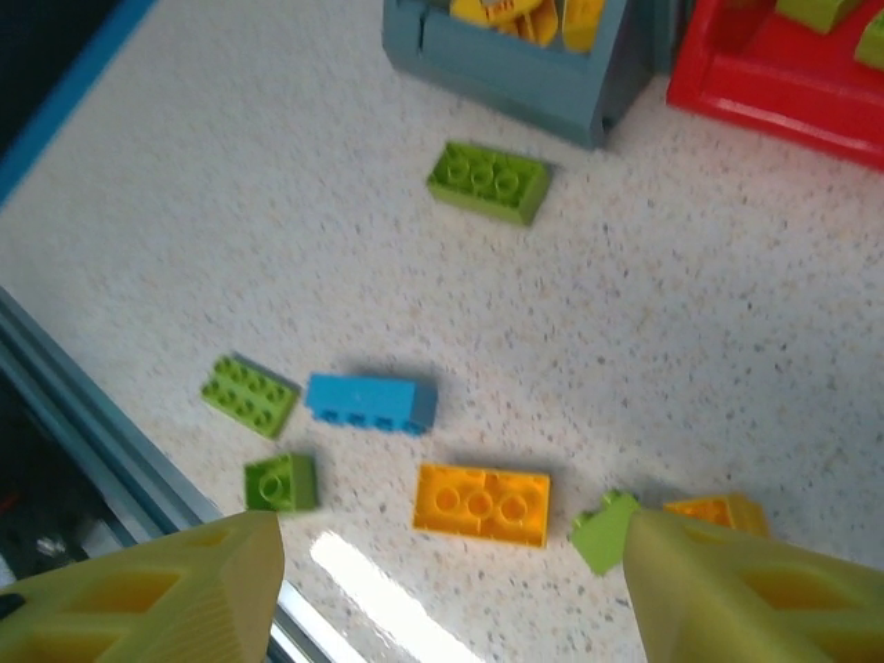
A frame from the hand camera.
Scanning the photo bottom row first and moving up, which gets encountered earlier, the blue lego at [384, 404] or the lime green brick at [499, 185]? the blue lego
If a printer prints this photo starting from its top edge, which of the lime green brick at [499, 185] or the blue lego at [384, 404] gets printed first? the lime green brick
